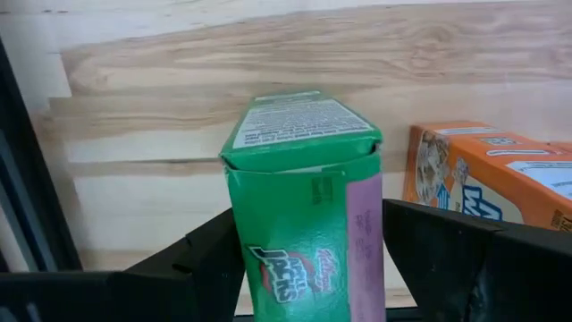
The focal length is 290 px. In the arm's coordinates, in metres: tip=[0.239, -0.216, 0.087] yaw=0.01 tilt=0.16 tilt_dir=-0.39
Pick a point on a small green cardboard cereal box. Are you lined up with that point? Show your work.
Small green cardboard cereal box: pixel (304, 206)
Going straight down, the gripper lands at: (315, 214)
Offset right in the image ≈ -0.011 m
Offset up in the image ≈ 0.023 m
Image right, in the arm's axes = (cos(yaw), sin(yaw)) = (cos(0.01), sin(0.01)) = (1.000, 0.010)
Image up, in the arm's axes = (-sin(yaw), cos(yaw)) = (-0.010, 1.000)
Move = offset right × image right + offset up × image up = -0.011 × (1.000, 0.010) + 0.023 × (-0.010, 1.000) = (-0.011, 0.023) m
Target = tip + move = (0.239, -0.216) + (-0.011, 0.023) = (0.228, -0.193) m
Length of the move = √((-0.011)² + 0.023²) = 0.025 m
Lined up (within 0.02 m)? 0.025 ≥ 0.02, so no
